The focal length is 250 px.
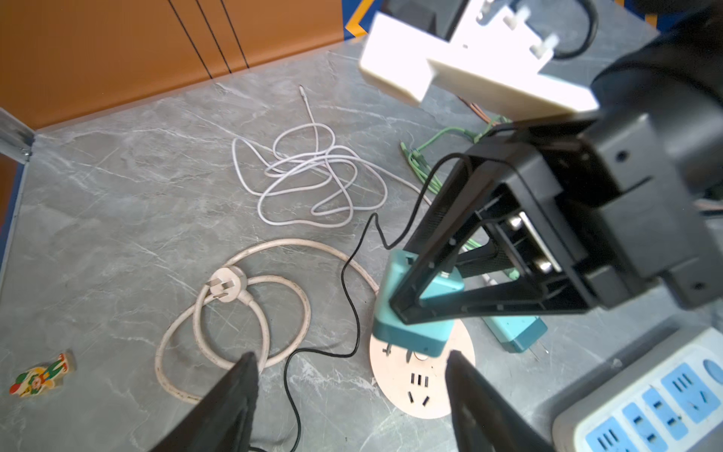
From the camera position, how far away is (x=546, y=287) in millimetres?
99

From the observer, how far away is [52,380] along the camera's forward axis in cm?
26.6

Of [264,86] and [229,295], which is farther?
[264,86]

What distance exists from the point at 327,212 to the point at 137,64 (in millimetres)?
430

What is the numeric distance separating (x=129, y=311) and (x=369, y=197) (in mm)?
319

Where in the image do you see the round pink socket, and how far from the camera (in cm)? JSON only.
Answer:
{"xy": [423, 391], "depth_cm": 23.1}

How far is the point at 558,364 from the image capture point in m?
0.261

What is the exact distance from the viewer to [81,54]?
39.8cm

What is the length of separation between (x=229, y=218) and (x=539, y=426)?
406 millimetres

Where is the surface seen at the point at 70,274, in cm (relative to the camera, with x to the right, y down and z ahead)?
(-35.8, 6.4, 32.2)

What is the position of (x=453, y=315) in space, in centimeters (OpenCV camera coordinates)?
(4.8, 4.2, 12.1)

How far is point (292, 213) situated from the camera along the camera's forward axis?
1.132 feet

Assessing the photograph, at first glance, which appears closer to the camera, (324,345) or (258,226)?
(324,345)

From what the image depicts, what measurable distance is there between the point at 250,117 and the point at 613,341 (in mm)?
548

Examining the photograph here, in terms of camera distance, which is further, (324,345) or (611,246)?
(324,345)

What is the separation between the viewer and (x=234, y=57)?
48.4 cm

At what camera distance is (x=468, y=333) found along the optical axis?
0.249 meters

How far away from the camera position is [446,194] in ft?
0.469
